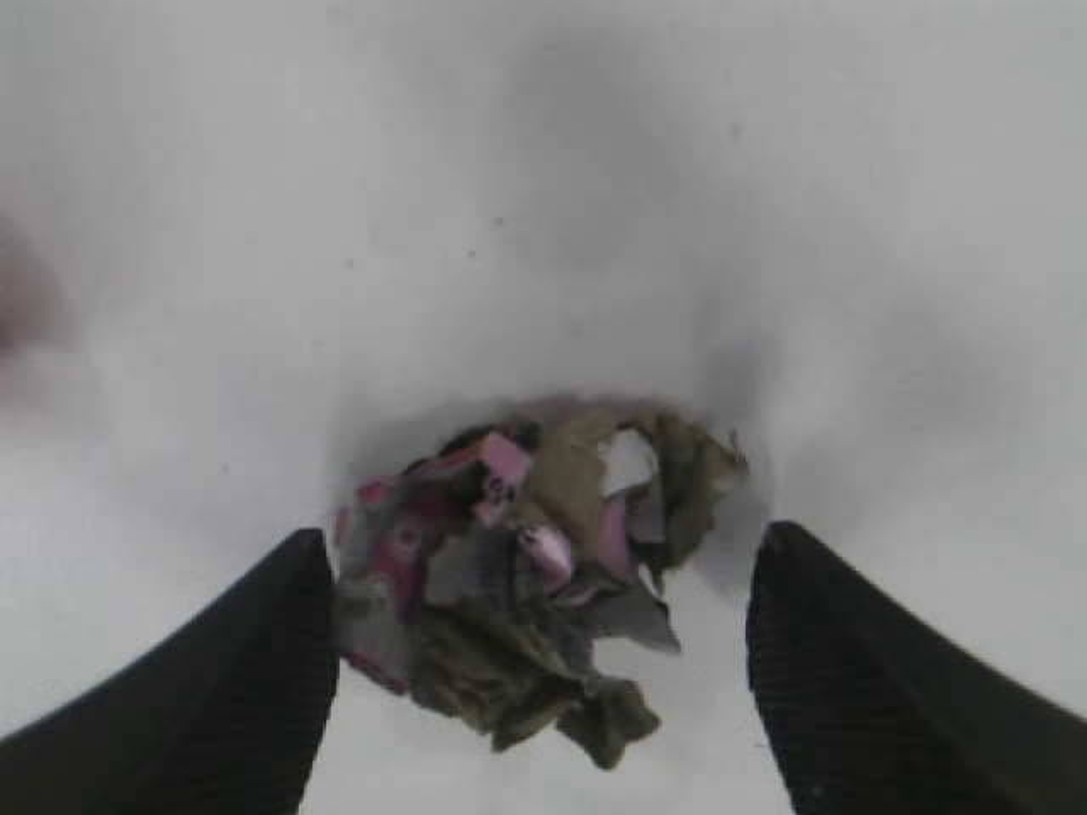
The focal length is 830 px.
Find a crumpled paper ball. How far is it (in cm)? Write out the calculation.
Position in the image: (527, 578)
Edge pixels: (462, 720), (573, 401)
Size in the image = √((573 − 462)² + (720 − 401)²) = 338 px
Physical size ≈ 4.4 cm
Distance = focal length × physical size / size in the image = 830 × 4.4 / 338 = 10.8 cm
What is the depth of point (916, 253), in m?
0.10
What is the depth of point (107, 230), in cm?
10.4
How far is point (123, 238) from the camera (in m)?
0.10
